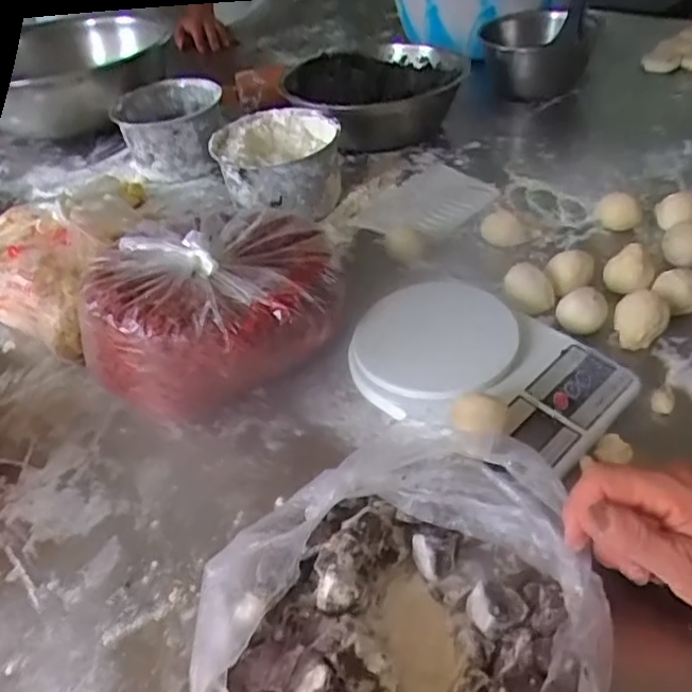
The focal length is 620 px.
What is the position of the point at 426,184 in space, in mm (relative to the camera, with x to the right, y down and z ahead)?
(99, -201, 773)

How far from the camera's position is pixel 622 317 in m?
0.53

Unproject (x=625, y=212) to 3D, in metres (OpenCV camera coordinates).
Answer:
(0.285, -0.136, 0.636)

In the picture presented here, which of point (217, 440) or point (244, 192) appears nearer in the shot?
point (217, 440)

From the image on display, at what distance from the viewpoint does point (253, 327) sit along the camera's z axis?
0.49 metres

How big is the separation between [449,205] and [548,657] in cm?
51.4

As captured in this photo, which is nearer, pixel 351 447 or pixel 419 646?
pixel 419 646

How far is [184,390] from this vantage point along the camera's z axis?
501 mm

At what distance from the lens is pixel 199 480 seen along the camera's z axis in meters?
0.48

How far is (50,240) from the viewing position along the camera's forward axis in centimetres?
65.0

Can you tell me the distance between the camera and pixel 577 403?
477mm

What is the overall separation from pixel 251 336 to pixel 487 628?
26.4cm

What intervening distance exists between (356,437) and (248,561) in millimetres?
153

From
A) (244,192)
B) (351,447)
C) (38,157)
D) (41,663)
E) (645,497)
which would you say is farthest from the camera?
(38,157)

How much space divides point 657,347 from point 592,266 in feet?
0.32

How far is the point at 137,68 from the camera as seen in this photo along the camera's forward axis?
1002 millimetres

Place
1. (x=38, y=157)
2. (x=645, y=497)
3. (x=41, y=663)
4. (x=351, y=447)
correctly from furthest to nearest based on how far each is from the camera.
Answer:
(x=38, y=157) > (x=351, y=447) > (x=41, y=663) > (x=645, y=497)

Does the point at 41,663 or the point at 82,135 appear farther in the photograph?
the point at 82,135

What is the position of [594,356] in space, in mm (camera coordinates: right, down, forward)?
(200, 8, 502)

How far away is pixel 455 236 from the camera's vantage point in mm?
664

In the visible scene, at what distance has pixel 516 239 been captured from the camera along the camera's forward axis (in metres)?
0.63

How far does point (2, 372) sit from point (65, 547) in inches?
9.45

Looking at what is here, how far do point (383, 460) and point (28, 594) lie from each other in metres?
0.27
